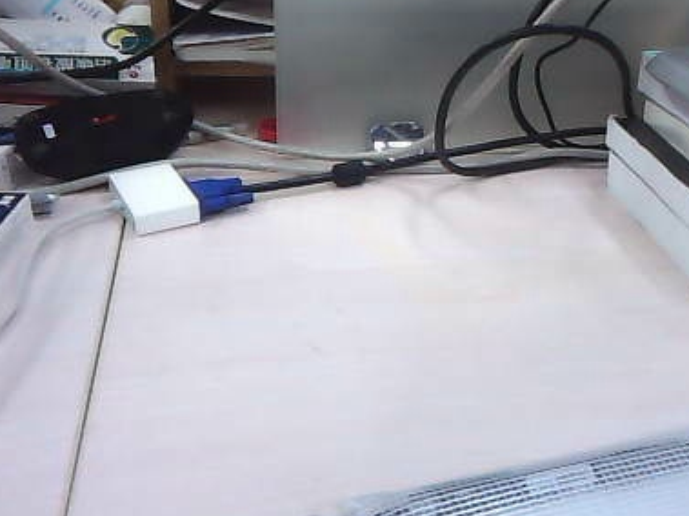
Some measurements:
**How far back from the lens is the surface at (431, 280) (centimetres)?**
46 centimetres

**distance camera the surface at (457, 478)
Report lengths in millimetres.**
330 millimetres

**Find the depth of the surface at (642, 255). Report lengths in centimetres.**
49 centimetres

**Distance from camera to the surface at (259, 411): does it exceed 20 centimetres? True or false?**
True

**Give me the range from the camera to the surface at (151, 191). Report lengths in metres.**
0.51 metres

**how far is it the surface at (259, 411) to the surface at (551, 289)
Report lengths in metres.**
0.18 metres

